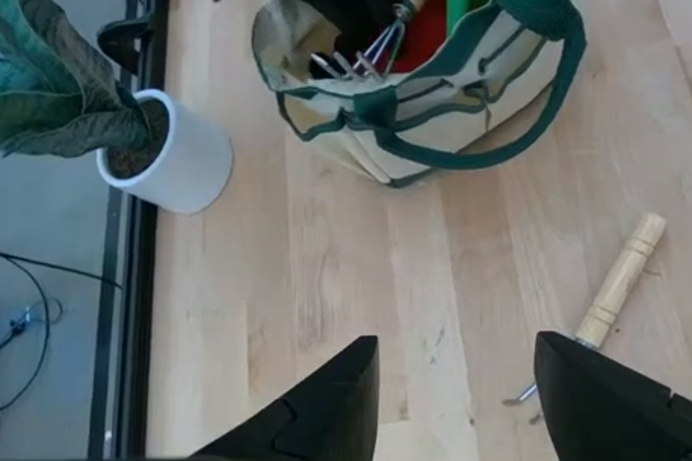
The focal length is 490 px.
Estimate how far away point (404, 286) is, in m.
0.376
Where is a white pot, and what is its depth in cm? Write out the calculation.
Pixel: (168, 147)
Edge pixels: (142, 198), (195, 113)
Size in pixels = √((195 - 142)² + (198 - 113)²) = 100 px
Real size ≈ 8.9 cm
Depth = focal length · real size / size in pixels = 490 · 8.9 / 100 = 43.6 cm
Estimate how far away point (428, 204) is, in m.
0.386
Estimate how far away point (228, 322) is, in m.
0.429
